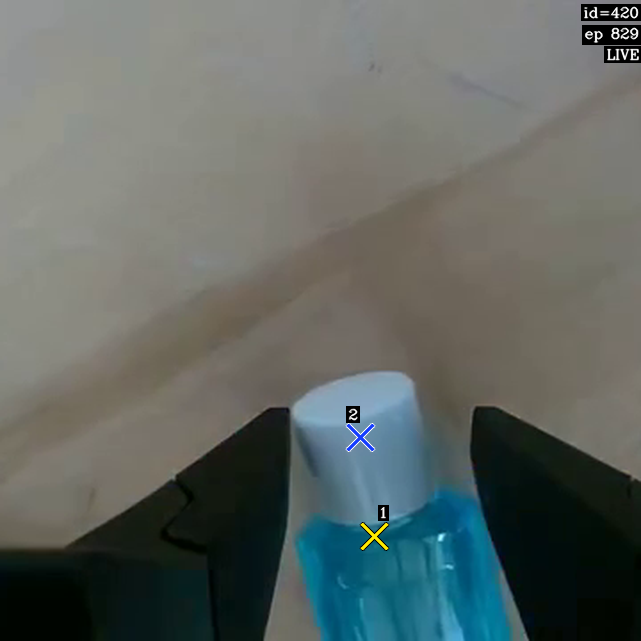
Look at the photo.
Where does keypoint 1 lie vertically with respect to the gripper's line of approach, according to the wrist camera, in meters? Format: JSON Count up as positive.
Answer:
{"up_m": -0.02}
